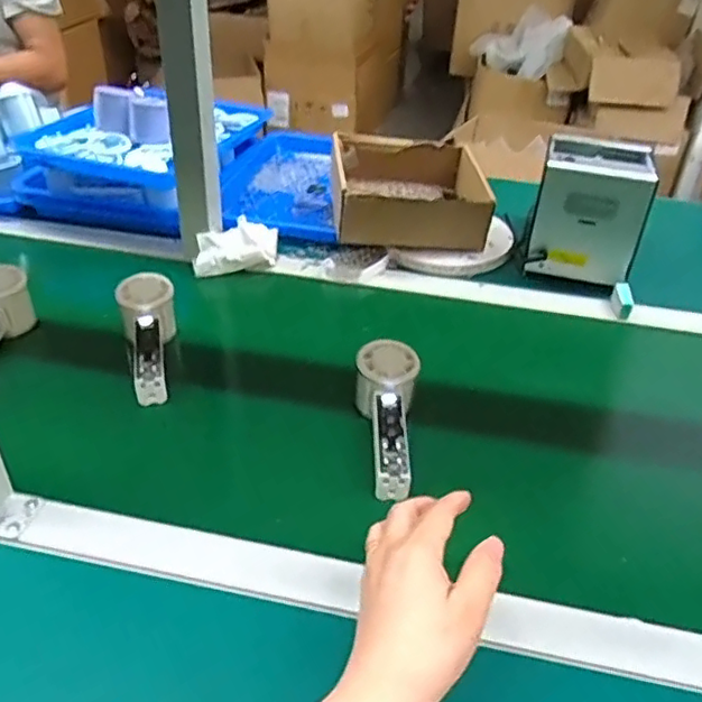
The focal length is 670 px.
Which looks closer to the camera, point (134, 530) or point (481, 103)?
point (134, 530)

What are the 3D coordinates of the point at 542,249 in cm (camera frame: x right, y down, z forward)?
(23.6, -12.5, 83.3)

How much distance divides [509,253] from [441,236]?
0.097m

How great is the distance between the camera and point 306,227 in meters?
0.926

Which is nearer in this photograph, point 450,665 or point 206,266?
point 450,665

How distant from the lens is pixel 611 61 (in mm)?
2355

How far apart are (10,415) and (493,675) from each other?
19.62 inches

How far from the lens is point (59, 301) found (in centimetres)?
103.7

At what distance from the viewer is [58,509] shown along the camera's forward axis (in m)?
0.527

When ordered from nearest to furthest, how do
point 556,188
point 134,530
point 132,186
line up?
point 134,530
point 556,188
point 132,186

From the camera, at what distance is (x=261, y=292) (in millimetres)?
869

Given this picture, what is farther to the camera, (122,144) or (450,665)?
(122,144)

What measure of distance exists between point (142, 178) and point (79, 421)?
37.6 centimetres

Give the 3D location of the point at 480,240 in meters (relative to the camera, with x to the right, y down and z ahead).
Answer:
(0.165, -0.140, 0.857)

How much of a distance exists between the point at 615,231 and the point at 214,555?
1.896 feet

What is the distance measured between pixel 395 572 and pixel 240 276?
56.4cm

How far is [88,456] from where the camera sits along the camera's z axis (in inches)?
25.69

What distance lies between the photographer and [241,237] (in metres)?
0.855

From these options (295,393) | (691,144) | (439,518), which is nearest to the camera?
(439,518)

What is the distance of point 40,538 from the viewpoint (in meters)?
0.505

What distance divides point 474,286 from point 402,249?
0.105m

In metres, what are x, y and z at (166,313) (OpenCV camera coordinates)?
(-0.195, -0.040, 0.712)

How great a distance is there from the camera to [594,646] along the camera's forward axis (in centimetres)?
44.9
